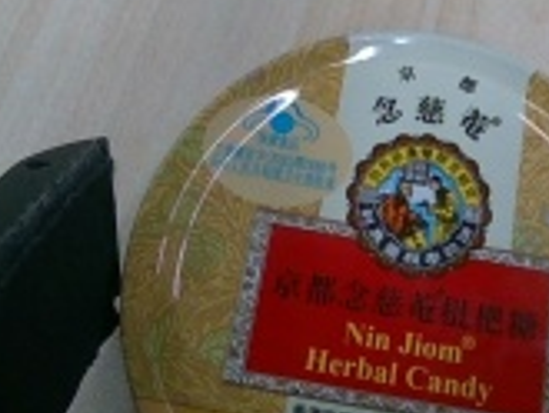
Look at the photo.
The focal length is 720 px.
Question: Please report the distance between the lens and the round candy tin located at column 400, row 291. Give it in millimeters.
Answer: 90 mm from the camera.

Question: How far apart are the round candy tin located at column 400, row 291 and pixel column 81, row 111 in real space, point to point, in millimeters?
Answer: Just about 62 mm.

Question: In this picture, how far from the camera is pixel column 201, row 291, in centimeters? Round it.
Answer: It's roughly 9 cm from the lens.

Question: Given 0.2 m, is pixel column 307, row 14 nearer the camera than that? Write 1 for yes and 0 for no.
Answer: 1

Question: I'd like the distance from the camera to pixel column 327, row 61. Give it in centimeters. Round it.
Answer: 9 cm.

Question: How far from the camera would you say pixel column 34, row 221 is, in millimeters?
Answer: About 76 mm.

